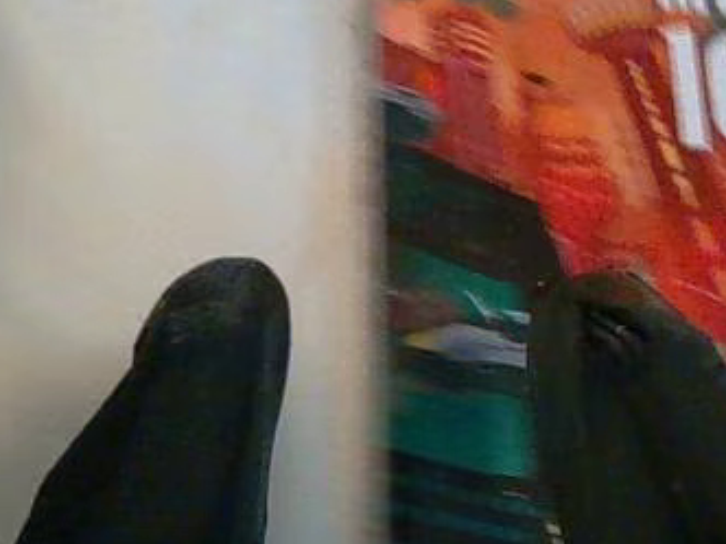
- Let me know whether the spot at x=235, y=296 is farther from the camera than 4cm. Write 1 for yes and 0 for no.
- 1
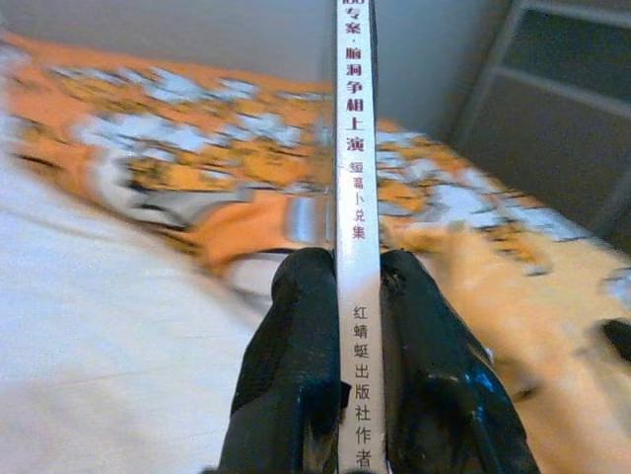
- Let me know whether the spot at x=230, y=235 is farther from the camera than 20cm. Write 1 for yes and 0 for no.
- 1
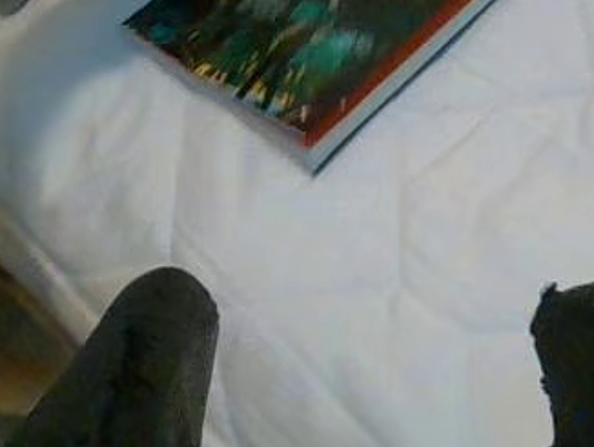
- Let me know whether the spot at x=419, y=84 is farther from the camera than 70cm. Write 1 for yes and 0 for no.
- 0
